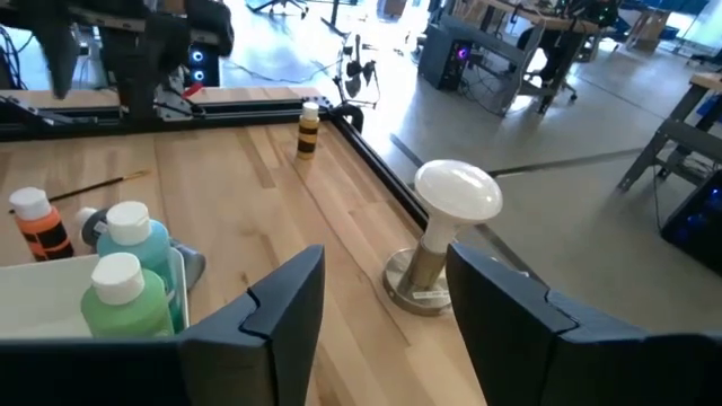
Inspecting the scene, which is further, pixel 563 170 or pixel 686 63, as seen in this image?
pixel 686 63

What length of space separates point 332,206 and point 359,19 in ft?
16.31

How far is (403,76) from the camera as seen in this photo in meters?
3.72

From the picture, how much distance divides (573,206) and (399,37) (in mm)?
3230

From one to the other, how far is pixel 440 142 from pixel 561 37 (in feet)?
5.23

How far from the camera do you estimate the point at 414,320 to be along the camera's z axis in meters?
0.44

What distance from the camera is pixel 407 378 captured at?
0.39m

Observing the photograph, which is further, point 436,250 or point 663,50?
point 663,50

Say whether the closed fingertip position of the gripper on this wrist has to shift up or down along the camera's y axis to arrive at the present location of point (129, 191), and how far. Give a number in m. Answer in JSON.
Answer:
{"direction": "up", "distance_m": 0.031}

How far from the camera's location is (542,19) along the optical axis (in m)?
2.75

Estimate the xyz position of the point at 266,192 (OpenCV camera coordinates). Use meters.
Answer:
(-0.145, -0.012, 0.580)

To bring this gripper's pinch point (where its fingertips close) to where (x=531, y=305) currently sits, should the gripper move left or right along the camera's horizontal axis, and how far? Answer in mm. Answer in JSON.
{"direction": "right", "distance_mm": 22}

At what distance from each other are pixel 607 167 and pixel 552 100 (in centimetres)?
105.8

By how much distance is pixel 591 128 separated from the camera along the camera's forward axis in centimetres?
345.0

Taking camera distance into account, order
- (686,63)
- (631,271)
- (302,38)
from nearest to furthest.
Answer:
(631,271)
(302,38)
(686,63)

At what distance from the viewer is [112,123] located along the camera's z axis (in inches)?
24.30

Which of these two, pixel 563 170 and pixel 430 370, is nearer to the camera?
pixel 430 370

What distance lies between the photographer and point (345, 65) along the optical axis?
255.6 cm

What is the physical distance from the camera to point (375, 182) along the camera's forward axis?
65.7 cm

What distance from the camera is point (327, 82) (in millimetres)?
3195

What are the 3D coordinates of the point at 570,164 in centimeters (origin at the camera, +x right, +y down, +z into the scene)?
(161.6, -27.4, 280.1)

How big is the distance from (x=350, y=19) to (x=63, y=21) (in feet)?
16.77

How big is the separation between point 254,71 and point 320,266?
3.35 meters

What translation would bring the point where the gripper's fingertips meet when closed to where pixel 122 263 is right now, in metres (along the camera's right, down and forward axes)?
(-0.164, 0.023, 0.127)

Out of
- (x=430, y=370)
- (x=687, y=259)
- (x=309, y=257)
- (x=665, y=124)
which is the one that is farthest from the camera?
(x=665, y=124)

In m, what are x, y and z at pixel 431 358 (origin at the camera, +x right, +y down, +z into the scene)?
(0.080, 0.176, 0.407)

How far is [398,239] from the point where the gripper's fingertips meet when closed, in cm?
44.5
